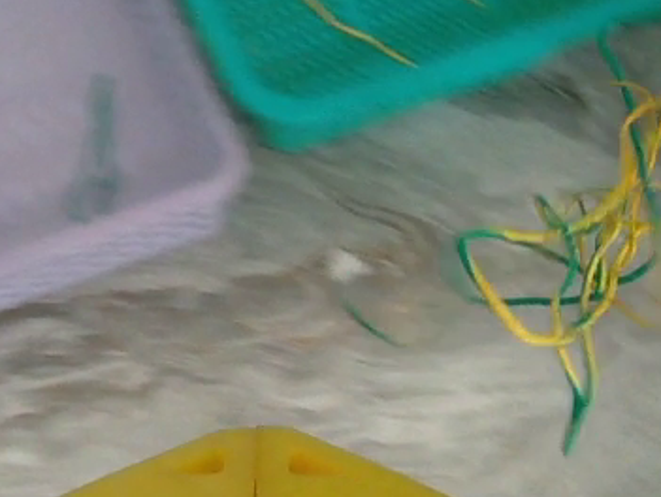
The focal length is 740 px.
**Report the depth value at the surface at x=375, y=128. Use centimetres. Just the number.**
46.4

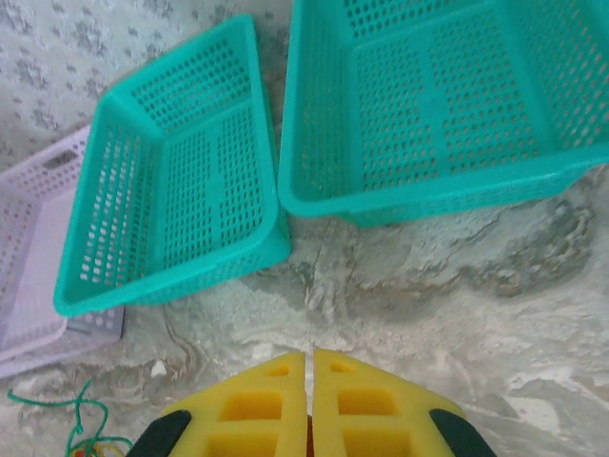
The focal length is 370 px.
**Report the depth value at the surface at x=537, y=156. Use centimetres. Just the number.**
34.1

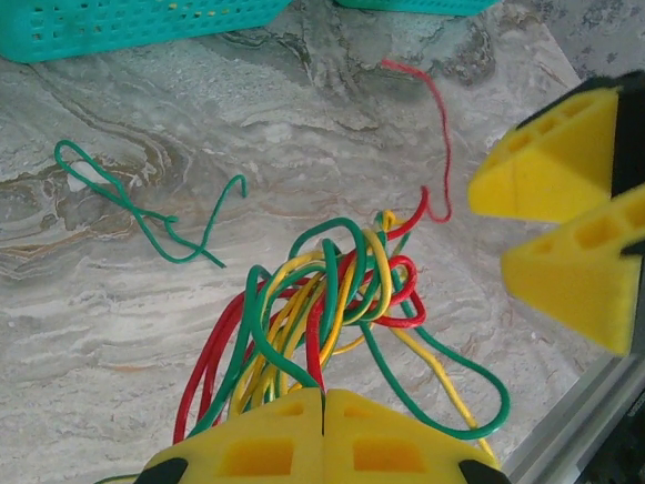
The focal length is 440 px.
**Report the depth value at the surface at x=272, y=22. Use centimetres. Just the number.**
35.4

